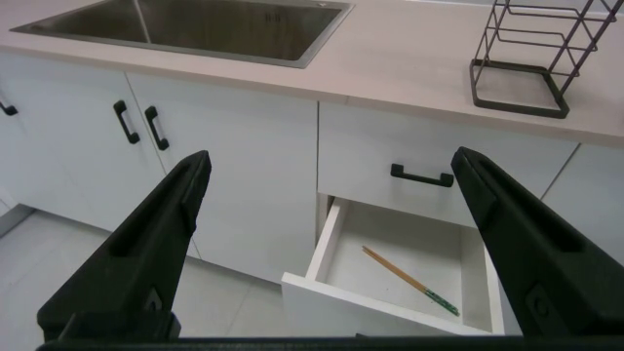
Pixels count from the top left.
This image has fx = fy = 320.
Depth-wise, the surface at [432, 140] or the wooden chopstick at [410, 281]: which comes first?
Going with the surface at [432, 140].
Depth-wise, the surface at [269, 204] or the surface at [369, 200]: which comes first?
Going with the surface at [369, 200].
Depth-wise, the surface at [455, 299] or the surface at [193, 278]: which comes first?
Going with the surface at [455, 299].
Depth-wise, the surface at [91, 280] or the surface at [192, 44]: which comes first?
Going with the surface at [91, 280].
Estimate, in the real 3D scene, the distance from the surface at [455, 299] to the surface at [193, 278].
I get 0.772 metres.
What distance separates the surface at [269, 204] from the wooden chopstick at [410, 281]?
The distance is about 0.349 metres.
